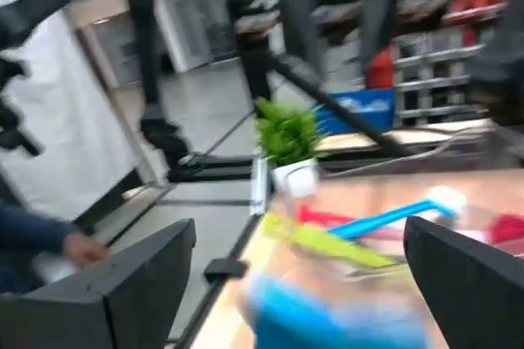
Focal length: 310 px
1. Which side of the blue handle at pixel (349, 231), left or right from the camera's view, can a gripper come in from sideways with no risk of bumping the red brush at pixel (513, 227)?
left
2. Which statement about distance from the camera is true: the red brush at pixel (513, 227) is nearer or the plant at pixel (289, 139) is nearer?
the red brush is nearer
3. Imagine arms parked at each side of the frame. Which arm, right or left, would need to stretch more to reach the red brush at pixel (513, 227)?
left
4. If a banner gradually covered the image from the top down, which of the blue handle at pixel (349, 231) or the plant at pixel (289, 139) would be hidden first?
the plant
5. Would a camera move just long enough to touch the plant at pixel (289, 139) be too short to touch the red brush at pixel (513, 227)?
no
